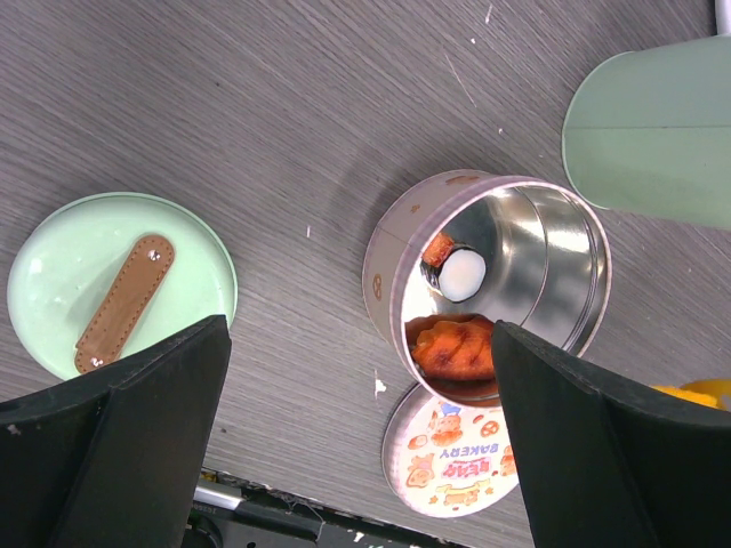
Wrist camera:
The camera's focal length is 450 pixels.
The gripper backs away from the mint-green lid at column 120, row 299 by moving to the right.
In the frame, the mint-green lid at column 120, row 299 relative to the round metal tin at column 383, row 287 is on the left.
